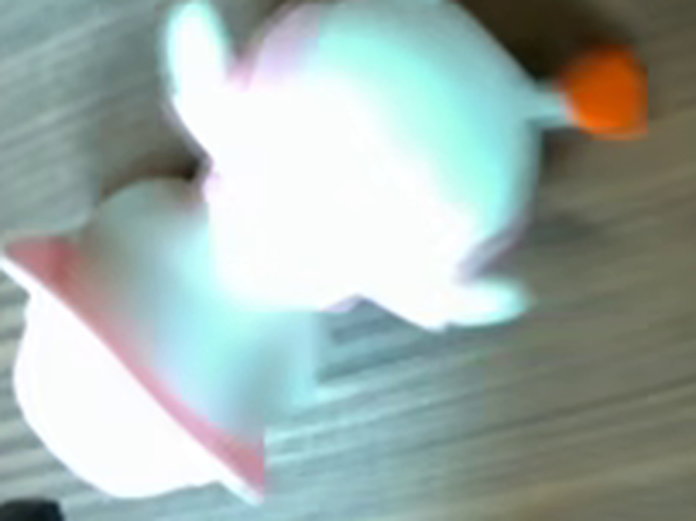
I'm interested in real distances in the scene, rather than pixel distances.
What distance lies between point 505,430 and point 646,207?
6.4cm

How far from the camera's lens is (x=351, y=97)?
0.581ft

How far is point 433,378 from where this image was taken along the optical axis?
24.8cm

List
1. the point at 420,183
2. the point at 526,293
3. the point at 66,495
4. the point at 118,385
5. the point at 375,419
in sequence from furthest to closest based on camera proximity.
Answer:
the point at 66,495 → the point at 375,419 → the point at 526,293 → the point at 118,385 → the point at 420,183

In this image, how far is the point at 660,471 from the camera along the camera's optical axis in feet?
0.82

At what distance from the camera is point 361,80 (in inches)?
6.97

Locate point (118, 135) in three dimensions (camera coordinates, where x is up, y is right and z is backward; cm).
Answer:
(2.5, -4.4, -22.9)

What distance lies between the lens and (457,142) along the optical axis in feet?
0.59

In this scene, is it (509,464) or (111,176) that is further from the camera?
(509,464)

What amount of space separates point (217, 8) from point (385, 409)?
0.10 metres

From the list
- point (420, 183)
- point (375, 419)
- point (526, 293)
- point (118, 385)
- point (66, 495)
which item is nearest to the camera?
point (420, 183)

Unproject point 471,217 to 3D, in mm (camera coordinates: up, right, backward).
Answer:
(7, 21, -183)

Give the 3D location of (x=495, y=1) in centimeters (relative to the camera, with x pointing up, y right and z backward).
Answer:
(4.8, 2.7, -20.3)

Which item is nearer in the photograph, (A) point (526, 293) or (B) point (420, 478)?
(A) point (526, 293)

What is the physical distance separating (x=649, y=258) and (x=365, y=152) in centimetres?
7.7

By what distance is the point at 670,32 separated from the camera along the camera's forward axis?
0.656 feet

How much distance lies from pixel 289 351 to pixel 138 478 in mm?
35

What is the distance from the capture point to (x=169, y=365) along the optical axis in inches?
8.09

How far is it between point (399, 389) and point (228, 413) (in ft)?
0.17

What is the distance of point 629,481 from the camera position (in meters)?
0.25

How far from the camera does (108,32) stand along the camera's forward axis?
21.9cm

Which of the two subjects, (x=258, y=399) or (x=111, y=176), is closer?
(x=258, y=399)

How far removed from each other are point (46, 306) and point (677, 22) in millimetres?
124
